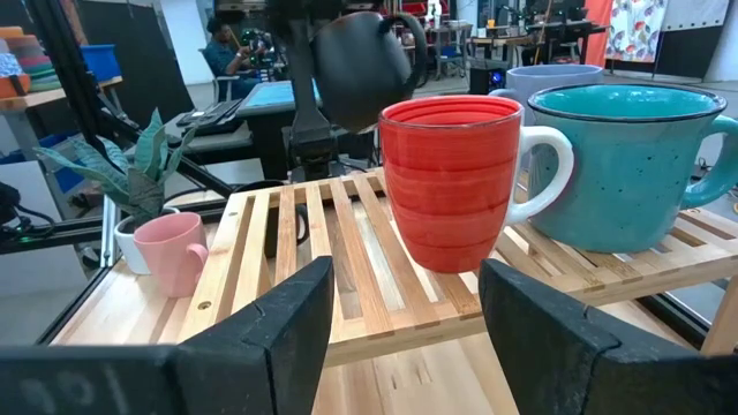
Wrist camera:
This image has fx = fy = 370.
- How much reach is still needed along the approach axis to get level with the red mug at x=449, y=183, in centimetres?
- The red mug at x=449, y=183 is 11.3 cm ahead.
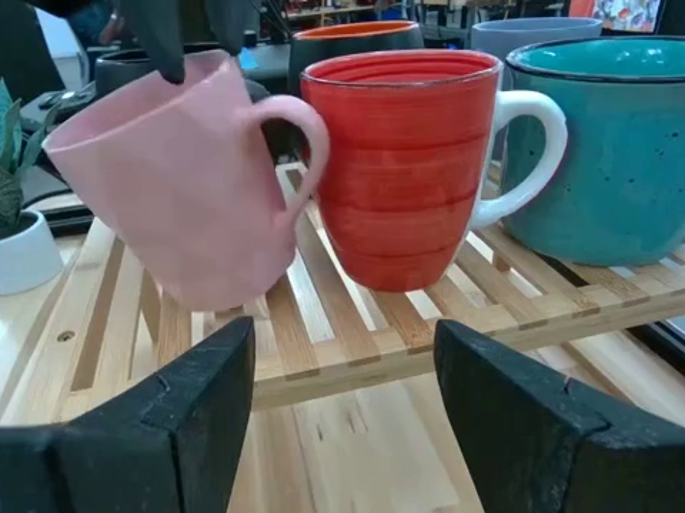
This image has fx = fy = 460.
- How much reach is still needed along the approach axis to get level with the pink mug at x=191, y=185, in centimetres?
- The pink mug at x=191, y=185 is 8.0 cm ahead.
